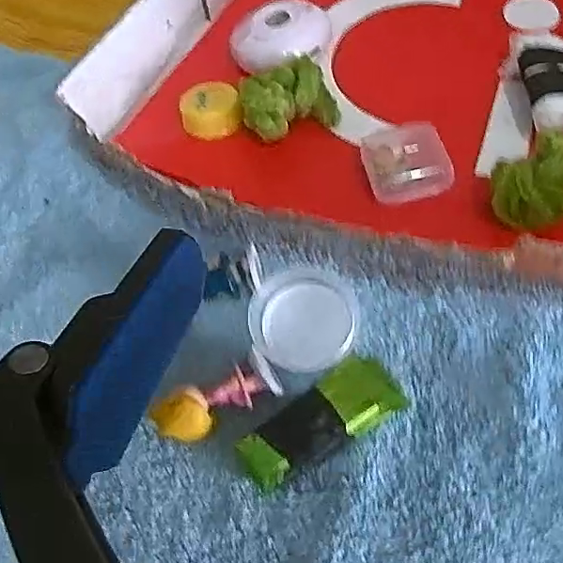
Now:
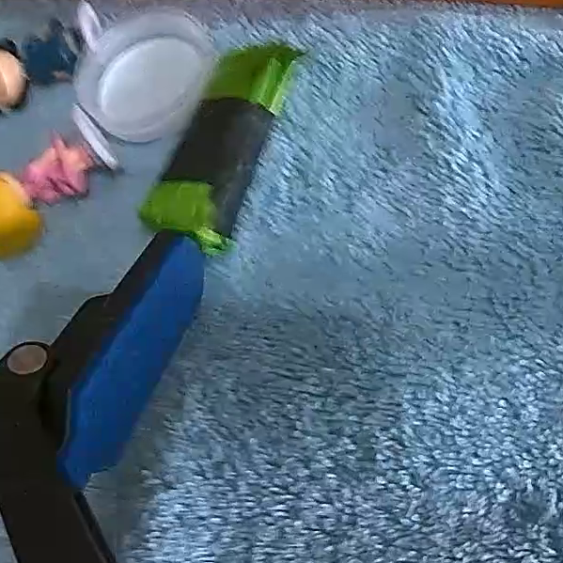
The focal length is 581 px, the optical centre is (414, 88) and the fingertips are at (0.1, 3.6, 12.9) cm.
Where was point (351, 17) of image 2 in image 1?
[469, 296]
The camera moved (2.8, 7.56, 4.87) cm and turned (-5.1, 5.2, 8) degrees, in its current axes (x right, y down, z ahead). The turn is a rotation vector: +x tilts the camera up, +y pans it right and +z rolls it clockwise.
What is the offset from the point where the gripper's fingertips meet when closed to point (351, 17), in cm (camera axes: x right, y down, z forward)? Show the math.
Match in image 1: (469, 296)
Lens distortion: small
With the camera's turn undone = (469, 296) rotated by (5.1, -5.2, -8) degrees = (439, 233)
Shift in y = 233 − 17 = 216 px
Pixels from centre = 233 − 88 = 145 px
Depth = (focal length × move down − pixels from centre × move ahead) ÷ shift = (581 × 7.56 − 145 × 4.87) ÷ 216 = (4392.36 − 706.15) ÷ 216 = 3686.21 ÷ 216 = 17.1 cm
Right of the camera = (x − centre x) × depth ÷ focal length = (351 − 414) × 17.1 ÷ 581 = -1.9 cm
Down from the camera = (y − centre y) × depth ÷ focal length = (17 − 88) × 17.1 ÷ 581 = -2.1 cm
From the fingertips = (right, down, depth) − fingertips = (-1.9, -2.1, 17.1) − (0.1, 3.6, 12.9) = (-2.0, -5.7, 4.2) cm
Is that point where the fingertips would close? no
